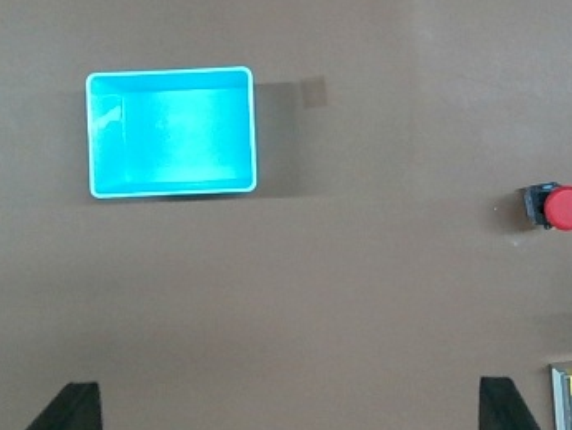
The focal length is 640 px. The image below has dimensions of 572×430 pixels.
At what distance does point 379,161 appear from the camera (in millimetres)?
618

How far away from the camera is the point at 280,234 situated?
0.629m

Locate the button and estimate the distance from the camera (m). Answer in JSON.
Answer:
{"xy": [562, 209], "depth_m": 0.536}

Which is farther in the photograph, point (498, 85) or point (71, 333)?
point (71, 333)

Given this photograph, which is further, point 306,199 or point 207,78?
point 306,199

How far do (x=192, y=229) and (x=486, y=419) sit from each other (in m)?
0.510

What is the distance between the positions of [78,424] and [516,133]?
54.8 cm

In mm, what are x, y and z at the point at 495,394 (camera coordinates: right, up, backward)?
(46, -39, -140)

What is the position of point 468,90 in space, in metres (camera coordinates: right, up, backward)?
(0.179, 0.122, -0.606)

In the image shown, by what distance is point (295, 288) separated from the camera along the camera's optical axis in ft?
2.076

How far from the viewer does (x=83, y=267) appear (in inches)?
25.34

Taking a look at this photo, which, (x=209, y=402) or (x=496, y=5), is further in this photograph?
(x=209, y=402)

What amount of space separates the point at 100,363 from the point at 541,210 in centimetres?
44.3

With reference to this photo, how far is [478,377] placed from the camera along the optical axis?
628 mm

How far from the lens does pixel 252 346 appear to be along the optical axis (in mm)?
640

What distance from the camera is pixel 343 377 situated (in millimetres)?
637

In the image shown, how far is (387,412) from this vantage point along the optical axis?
2.088ft

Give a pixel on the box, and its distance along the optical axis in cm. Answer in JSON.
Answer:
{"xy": [171, 133], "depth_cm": 63.1}

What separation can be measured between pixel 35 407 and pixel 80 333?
8.4cm
